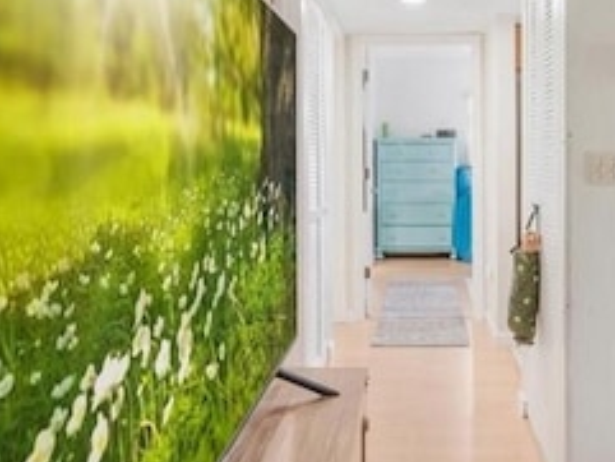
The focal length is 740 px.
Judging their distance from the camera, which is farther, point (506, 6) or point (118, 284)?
point (506, 6)

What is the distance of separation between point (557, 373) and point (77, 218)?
7.34 ft

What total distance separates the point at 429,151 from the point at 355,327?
3.44 m

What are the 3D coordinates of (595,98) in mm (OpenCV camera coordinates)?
(987, -452, 2377)

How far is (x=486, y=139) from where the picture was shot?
15.6ft

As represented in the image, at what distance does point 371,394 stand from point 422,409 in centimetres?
32

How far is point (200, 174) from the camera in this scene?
1257 millimetres

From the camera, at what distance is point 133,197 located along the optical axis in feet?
3.21

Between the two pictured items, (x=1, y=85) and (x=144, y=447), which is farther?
(x=144, y=447)

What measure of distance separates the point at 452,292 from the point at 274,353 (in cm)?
446

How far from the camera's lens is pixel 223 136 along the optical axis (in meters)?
1.39

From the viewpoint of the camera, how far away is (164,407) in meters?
1.12

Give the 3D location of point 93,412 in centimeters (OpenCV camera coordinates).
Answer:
(-22, 19, 89)

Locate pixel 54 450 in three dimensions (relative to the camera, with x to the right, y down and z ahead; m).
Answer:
(-0.24, 0.21, 0.81)

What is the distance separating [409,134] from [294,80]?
21.0 feet

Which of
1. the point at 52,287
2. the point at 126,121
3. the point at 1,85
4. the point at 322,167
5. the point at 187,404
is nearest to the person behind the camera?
the point at 1,85

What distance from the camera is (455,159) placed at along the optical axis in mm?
8100

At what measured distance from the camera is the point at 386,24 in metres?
4.82

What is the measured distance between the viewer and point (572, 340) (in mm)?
2490

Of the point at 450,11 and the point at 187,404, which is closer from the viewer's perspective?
the point at 187,404

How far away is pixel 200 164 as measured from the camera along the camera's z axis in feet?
4.11

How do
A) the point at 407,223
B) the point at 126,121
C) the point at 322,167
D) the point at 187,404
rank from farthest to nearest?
the point at 407,223 > the point at 322,167 > the point at 187,404 > the point at 126,121

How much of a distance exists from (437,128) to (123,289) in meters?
7.86
